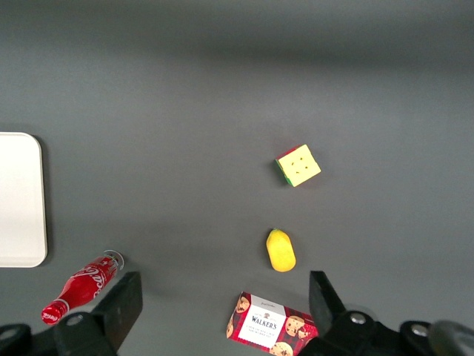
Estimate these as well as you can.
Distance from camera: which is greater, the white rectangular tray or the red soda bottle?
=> I'd go with the white rectangular tray.
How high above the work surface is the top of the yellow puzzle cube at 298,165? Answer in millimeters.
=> Its top is 55 millimeters up.
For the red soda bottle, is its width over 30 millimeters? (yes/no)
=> yes
